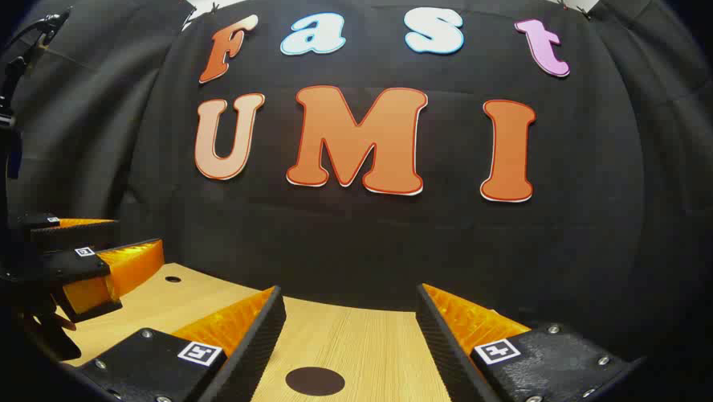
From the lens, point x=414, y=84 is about 0.666 metres away.
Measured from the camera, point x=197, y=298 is 0.605 metres away.
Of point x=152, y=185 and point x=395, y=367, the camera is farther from point x=152, y=185.
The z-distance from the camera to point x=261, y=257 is 0.780 metres.
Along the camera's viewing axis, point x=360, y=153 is 0.702 metres out.
